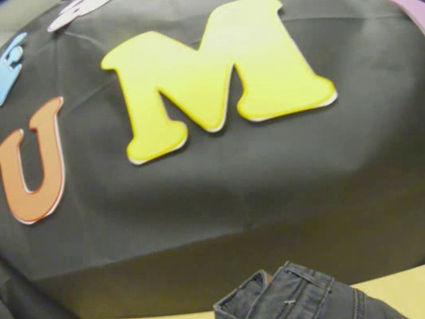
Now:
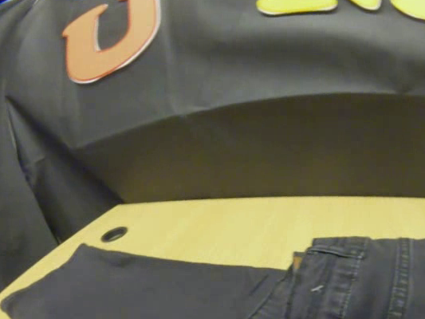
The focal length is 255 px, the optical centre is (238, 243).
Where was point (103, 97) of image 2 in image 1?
[42, 240]
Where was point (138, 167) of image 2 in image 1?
[83, 296]
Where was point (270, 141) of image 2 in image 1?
[166, 278]
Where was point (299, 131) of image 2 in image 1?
[183, 269]
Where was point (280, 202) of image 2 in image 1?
[188, 317]
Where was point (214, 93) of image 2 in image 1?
[117, 247]
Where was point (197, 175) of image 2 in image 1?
[125, 302]
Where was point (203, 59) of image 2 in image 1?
[102, 218]
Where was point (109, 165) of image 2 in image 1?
[62, 293]
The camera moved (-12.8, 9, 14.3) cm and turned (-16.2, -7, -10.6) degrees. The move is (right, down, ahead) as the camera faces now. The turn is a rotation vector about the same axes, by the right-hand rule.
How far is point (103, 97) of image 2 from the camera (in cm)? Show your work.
Match in image 1: (42, 240)
Lens distortion: too large to triangulate
Estimated depth ≈ 35.1 cm
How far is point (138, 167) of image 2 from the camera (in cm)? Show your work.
Match in image 1: (83, 296)
Lens distortion: too large to triangulate
Estimated depth ≈ 45.7 cm
